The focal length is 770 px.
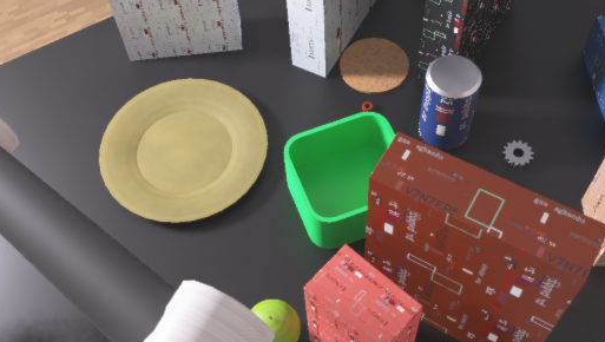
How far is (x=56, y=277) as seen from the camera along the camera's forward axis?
1.829 ft

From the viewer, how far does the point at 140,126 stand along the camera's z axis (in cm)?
105.5

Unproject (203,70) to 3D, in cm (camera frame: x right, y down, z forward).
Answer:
(-14.4, -14.6, 111.0)

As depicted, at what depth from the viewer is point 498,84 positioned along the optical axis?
107.2cm

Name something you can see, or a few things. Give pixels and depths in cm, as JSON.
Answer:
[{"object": "coaster", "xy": [374, 65], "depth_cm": 109.4}, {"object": "gear", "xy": [514, 159], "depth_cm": 99.7}, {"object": "can", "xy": [448, 100], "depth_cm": 92.6}]

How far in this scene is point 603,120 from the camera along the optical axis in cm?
103.4

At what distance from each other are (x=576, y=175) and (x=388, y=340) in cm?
40.8

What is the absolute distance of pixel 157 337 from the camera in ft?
1.569

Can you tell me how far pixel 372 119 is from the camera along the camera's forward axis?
0.974 metres

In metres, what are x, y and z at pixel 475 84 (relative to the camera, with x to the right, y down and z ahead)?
(0.207, -0.104, 0.924)

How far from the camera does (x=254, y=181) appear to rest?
0.994m

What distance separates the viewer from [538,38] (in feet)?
3.642
